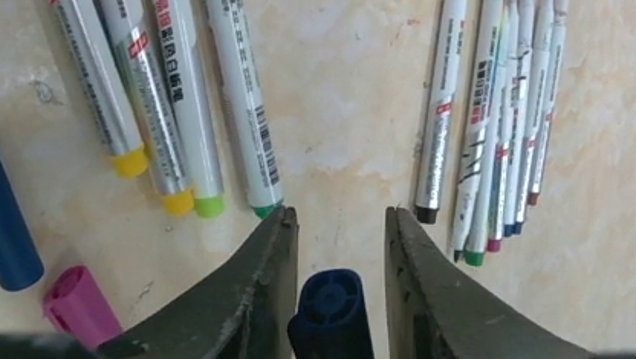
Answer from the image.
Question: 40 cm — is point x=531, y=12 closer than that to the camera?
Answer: Yes.

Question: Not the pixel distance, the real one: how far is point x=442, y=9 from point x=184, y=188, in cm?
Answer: ~14.9 cm.

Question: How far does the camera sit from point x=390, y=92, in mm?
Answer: ~271 mm.

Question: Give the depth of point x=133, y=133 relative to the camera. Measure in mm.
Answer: ~181 mm.

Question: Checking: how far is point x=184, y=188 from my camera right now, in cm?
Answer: ~19.6 cm.

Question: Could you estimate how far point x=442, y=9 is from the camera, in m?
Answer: ~0.283 m.

